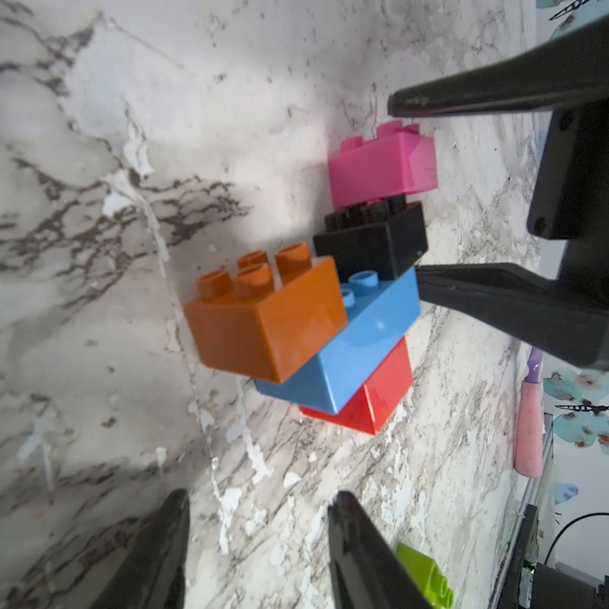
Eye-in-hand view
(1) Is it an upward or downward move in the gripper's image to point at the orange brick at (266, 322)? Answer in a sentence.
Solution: The gripper should go up.
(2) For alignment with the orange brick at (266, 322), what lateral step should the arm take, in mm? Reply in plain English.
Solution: 2 mm to the right to line up with the orange brick at (266, 322).
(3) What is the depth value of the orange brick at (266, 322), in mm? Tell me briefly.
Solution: Around 77 mm.
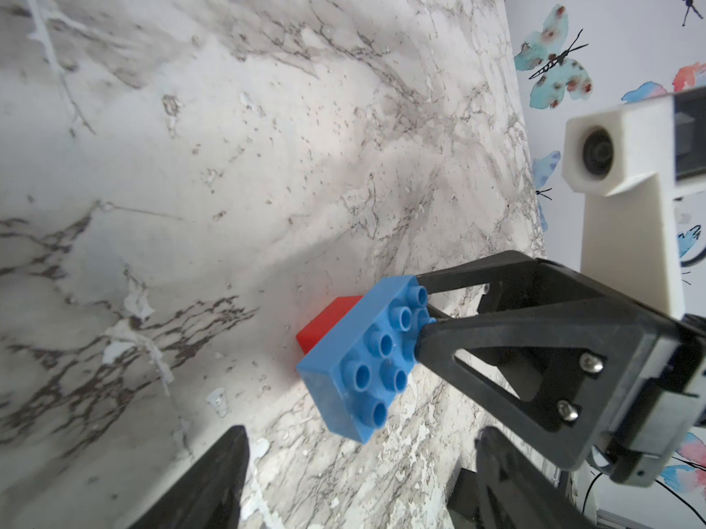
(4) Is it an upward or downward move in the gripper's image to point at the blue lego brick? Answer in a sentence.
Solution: The gripper should go up.
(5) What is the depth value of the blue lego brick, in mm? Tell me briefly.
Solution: Around 106 mm.
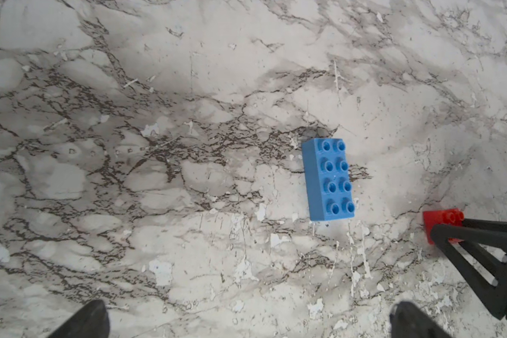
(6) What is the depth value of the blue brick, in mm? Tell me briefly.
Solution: Around 240 mm.
